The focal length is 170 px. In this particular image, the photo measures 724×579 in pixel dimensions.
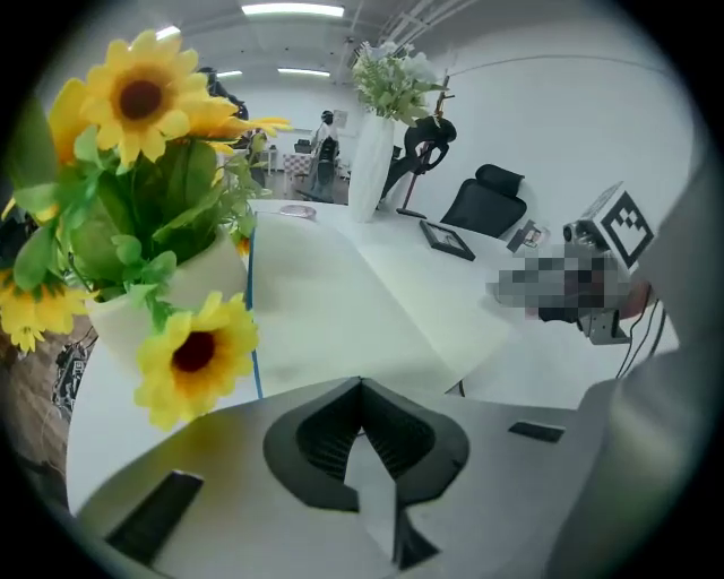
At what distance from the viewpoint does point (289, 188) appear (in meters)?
3.11

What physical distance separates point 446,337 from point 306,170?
3.78 m

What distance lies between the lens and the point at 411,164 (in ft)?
1.21

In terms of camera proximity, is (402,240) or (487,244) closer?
(402,240)

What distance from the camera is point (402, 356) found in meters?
0.14

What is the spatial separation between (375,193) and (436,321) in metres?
0.27

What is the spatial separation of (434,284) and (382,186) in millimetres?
221

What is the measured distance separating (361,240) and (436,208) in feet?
5.43

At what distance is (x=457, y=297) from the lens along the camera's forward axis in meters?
0.22

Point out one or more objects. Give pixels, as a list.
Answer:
- notebook [338,299]

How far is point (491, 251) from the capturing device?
460 millimetres

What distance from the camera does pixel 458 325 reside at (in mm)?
184

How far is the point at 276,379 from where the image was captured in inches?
3.96

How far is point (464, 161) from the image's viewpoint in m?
1.14

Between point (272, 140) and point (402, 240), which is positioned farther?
point (272, 140)

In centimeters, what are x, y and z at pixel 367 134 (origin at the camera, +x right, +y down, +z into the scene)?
(1.2, -27.9, 24.4)

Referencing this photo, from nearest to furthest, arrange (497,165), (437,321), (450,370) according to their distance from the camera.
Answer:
(450,370), (437,321), (497,165)

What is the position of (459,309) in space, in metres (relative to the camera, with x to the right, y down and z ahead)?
(0.131, 0.026, 0.206)
